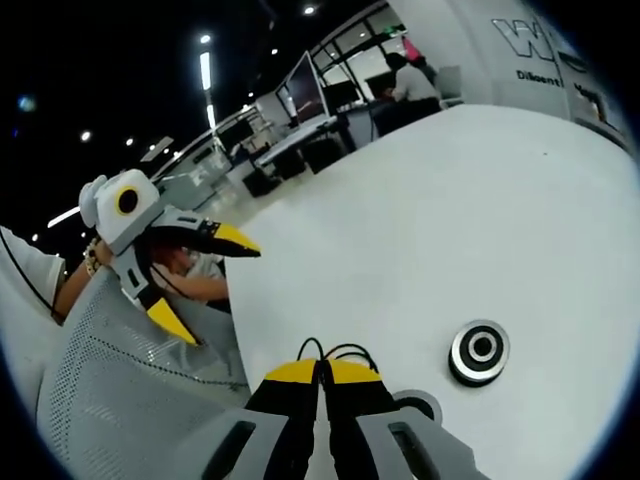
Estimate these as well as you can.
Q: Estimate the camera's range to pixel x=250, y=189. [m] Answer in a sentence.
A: The camera is separated from pixel x=250, y=189 by 3.328m.
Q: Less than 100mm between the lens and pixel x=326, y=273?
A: no
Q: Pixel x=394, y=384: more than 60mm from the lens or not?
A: yes
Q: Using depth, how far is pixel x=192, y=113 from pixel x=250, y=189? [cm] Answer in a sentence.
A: Going straight from pixel x=192, y=113 to pixel x=250, y=189 covers 217.2cm.
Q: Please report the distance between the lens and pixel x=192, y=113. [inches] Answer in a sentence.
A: Pixel x=192, y=113 is at a depth of 112.4in.
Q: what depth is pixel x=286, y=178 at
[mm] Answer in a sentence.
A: The estimated depth of pixel x=286, y=178 from the camera is 3280mm.
